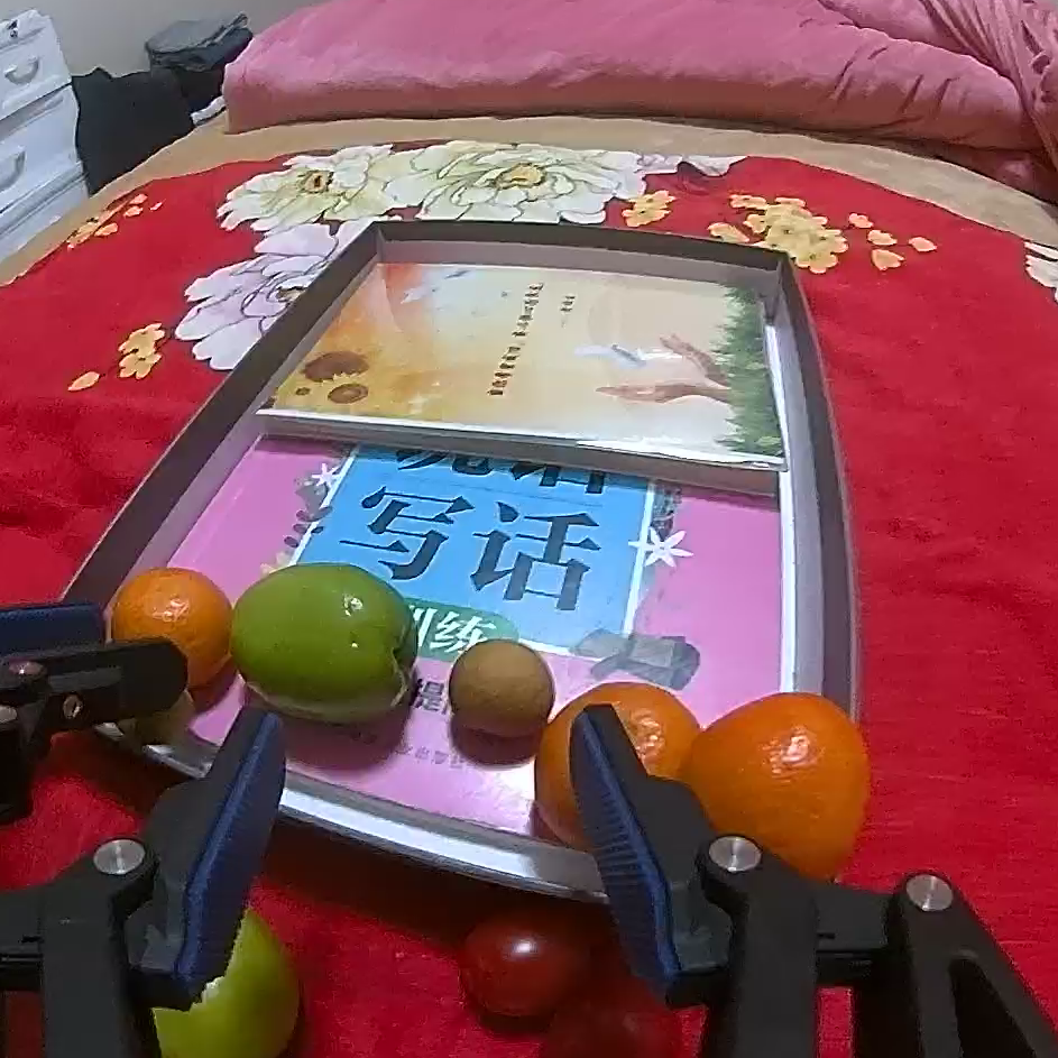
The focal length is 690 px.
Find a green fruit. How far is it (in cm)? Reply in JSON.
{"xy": [324, 637], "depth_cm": 16.8}
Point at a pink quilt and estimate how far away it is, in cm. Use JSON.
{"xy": [617, 39], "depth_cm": 53.8}
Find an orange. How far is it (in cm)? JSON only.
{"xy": [779, 774], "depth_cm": 10.9}
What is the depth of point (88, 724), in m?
0.136
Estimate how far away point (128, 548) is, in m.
0.223
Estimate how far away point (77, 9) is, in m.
1.402
